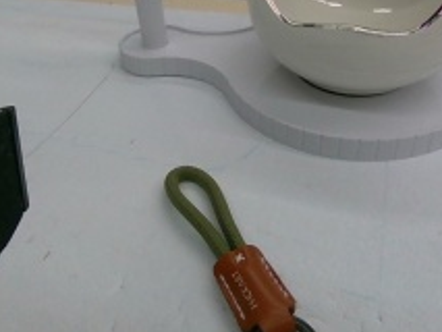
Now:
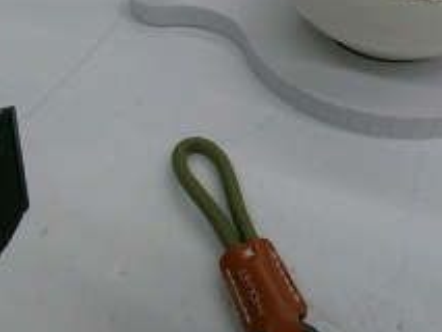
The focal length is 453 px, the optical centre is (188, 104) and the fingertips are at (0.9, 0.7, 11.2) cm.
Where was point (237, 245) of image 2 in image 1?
[228, 253]
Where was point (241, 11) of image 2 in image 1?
[222, 60]
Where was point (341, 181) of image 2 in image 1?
[319, 198]
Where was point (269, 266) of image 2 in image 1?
[258, 269]
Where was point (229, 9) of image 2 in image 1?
[211, 59]
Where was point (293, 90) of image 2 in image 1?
[271, 122]
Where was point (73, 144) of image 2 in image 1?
[71, 178]
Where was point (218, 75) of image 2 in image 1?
[204, 115]
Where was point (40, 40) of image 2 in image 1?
[37, 91]
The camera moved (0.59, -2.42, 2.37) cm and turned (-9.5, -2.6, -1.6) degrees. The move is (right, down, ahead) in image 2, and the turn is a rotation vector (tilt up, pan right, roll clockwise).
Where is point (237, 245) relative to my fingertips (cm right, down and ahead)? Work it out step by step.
Same point in image 1: (228, 253)
Lens distortion: small
Corrected for the turn = (228, 253) rotated by (9.5, 2.6, 1.6) degrees = (244, 175)
Parallax in y = 175 − 245 = -70 px
Pixels from centre = 175 − 104 = 71 px
Depth = (focal length × move down − pixels from centre × move ahead) ÷ parallax = (453 × (-2.42) − 71 × 2.37) ÷ (-70) = (-1096.26 − 168.27) ÷ (-70) = -1264.53 ÷ (-70) = 18.1 cm
Right of the camera = (x − centre x) × depth ÷ focal length = (237 − 188) × 18.1 ÷ 453 = 2.0 cm
Down from the camera = (y − centre y) × depth ÷ focal length = (245 − 104) × 18.1 ÷ 453 = 5.6 cm
Offset = (right, down, depth) − fingertips = (2.0, 5.6, 18.1) − (0.9, 0.7, 11.2) = (1.1, 4.9, 6.9) cm
Between the fingers? no
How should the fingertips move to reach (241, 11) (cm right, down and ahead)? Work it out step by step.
Same point in image 1: (222, 60)
Lens distortion: small
Corrected for the turn = (222, 60) rotated by (9.5, 2.6, 1.6) degrees = (246, -17)
Parallax in y = -17 − 11 = -28 px
Pixels from centre = -17 − 104 = -121 px
Depth = (focal length × move down − pixels from centre × move ahead) ÷ parallax = (453 × (-2.42) − (-121) × 2.37) ÷ (-28) = (-1096.26 − (-286.77)) ÷ (-28) = -809.49 ÷ (-28) = 28.9 cm
Right of the camera = (x − centre x) × depth ÷ focal length = (241 − 188) × 28.9 ÷ 453 = 3.4 cm
Down from the camera = (y − centre y) × depth ÷ focal length = (11 − 104) × 28.9 ÷ 453 = -5.9 cm
Offset = (right, down, depth) − fingertips = (3.4, -5.9, 28.9) − (0.9, 0.7, 11.2) = (2.5, -6.6, 17.7) cm
Between the fingers? no
